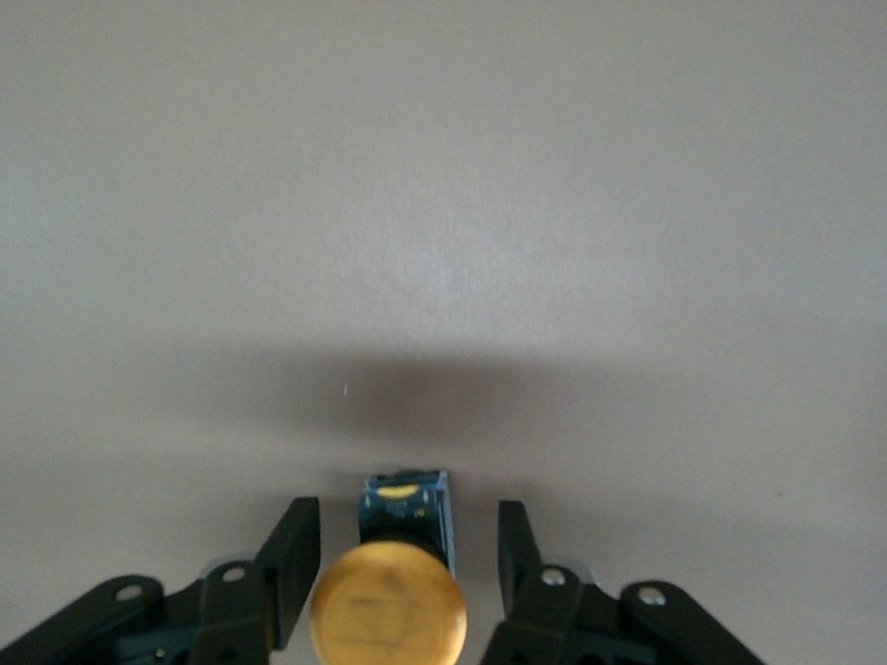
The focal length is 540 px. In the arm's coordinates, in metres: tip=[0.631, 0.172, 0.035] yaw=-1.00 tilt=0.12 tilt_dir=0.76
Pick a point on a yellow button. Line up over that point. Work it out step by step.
Yellow button: at (388, 607)
Going straight down, the gripper lands at: (411, 529)
Gap right in the picture ≈ -0.002 m
Gap up in the picture ≈ -0.003 m
Picture right, in the arm's axes = (cos(yaw), sin(yaw)) = (cos(-1.00), sin(-1.00)) = (0.540, -0.841)
Picture up, in the arm's axes = (-sin(yaw), cos(yaw)) = (0.841, 0.540)
Move = gap right × picture right + gap up × picture up = -0.002 × (0.540, -0.841) + (-0.003) × (0.841, 0.540) = (-0.004, 0.000) m
Goal = tip + move = (0.631, 0.172) + (-0.004, 0.000) = (0.627, 0.172) m
Length of the move = √((-0.004)² + 0.000²) = 0.004 m
Already lined up (within 0.02 m)? 0.004 < 0.02, so yes
